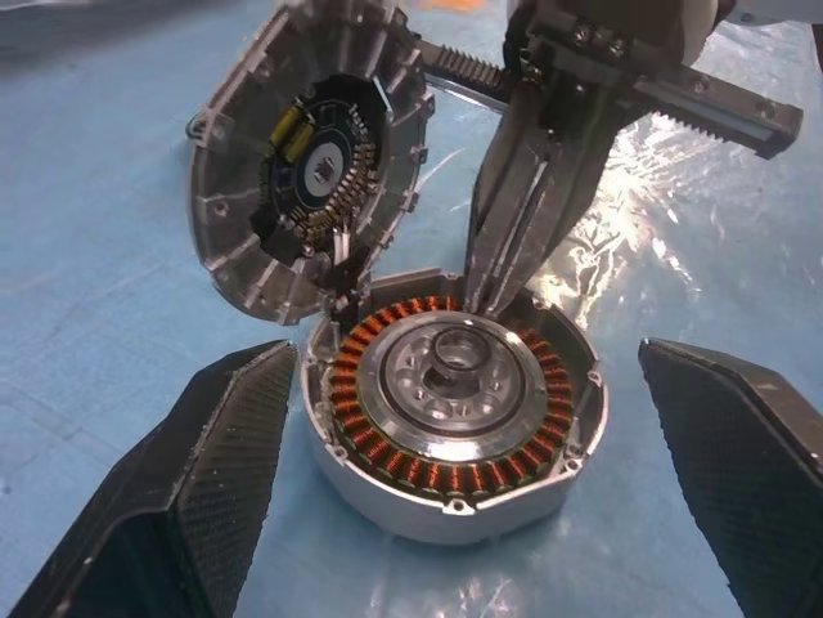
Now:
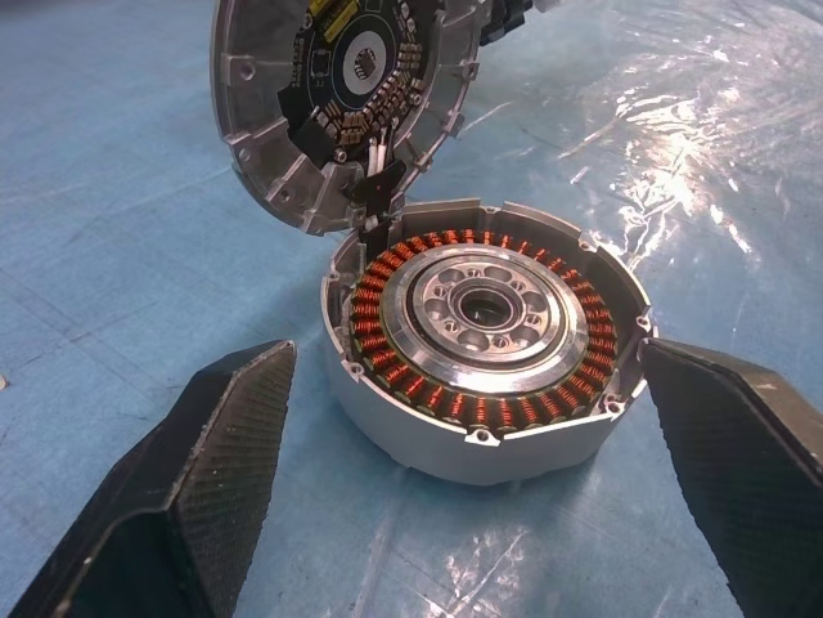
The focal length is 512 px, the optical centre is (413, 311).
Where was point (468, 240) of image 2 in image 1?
[432, 307]
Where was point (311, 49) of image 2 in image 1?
[275, 170]
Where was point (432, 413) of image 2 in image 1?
[412, 486]
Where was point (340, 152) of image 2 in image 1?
[307, 248]
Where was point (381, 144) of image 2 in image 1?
[344, 233]
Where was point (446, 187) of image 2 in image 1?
[409, 243]
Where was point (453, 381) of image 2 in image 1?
[428, 452]
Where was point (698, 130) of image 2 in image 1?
[638, 163]
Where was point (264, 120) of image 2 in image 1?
[237, 240]
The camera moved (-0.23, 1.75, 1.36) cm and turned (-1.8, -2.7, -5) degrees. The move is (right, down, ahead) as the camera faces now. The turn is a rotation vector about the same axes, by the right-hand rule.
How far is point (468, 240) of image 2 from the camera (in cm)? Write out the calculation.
Same point in image 1: (432, 307)
Lens distortion: small
With the camera's turn undone = (432, 307) rotated by (1.8, 2.7, 5) degrees = (457, 294)
Shift in y = 294 - 240 = 54 px
Pixels from centre = 294 - 311 = -17 px
Depth = (focal length · move down - pixels from centre · move ahead) / shift = (512 · 1.75 - (-17) · 1.36) / 54 = (896 - (-23.12)) / 54 = 919.12 / 54 = 17.0 cm
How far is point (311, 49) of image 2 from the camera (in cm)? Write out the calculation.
Same point in image 1: (275, 170)
Lens distortion: small
With the camera's turn undone = (275, 170) rotated by (1.8, 2.7, 5) degrees = (313, 144)
Shift in y = 144 - 49 = 95 px
Pixels from centre = 144 - 311 = -167 px
Depth = (focal length · move down - pixels from centre · move ahead) / shift = (512 · 1.75 - (-167) · 1.36) / 95 = (896 - (-227.12)) / 95 = 1123.12 / 95 = 11.8 cm
